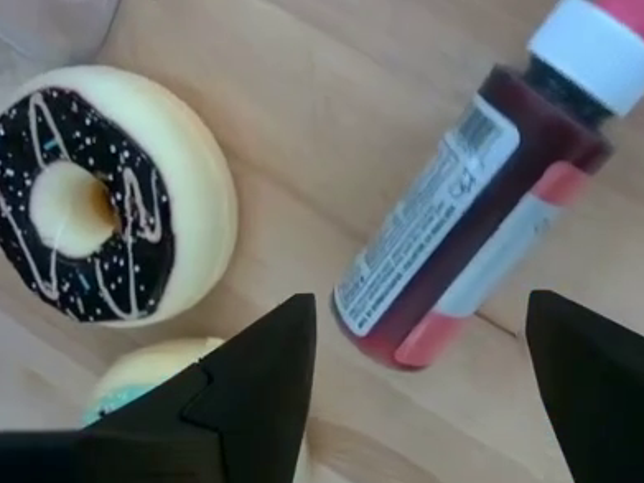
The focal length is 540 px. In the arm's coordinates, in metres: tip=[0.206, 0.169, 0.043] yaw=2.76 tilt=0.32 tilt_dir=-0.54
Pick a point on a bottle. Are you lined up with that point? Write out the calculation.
Bottle: pixel (526, 149)
Spot straight below the gripper: (452, 286)
Offset right in the picture ≈ 0.014 m
Offset up in the picture ≈ 0.033 m
Picture right, in the arm's axes = (cos(yaw), sin(yaw)) = (cos(2.76), sin(2.76)) = (-0.928, 0.372)
Picture up, in the arm's axes = (-sin(yaw), cos(yaw)) = (-0.372, -0.928)
Move = offset right * picture right + offset up * picture up = 0.014 * (-0.928, 0.372) + 0.033 * (-0.372, -0.928) = (-0.025, -0.025) m
Goal = tip + move = (0.206, 0.169) + (-0.025, -0.025) = (0.181, 0.144) m
Distance to move = sqrt((-0.025)^2 + (-0.025)^2) = 0.035 m
Lined up (within 0.02 m)? 0.035 >= 0.02, so no
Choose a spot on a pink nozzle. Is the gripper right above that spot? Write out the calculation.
Pink nozzle: pixel (639, 2)
Spot straight below the gripper: (452, 286)
Offset right in the picture ≈ 0.034 m
Offset up in the picture ≈ 0.062 m
Picture right, in the arm's axes = (cos(yaw), sin(yaw)) = (cos(2.76), sin(2.76)) = (-0.928, 0.372)
Picture up, in the arm's axes = (-sin(yaw), cos(yaw)) = (-0.372, -0.928)
Move = offset right * picture right + offset up * picture up = 0.034 * (-0.928, 0.372) + 0.062 * (-0.372, -0.928) = (-0.055, -0.045) m
Goal = tip + move = (0.206, 0.169) + (-0.055, -0.045) = (0.151, 0.124) m
Distance to move = sqrt((-0.055)^2 + (-0.045)^2) = 0.071 m
Lined up (within 0.02 m)? 0.071 >= 0.02, so no
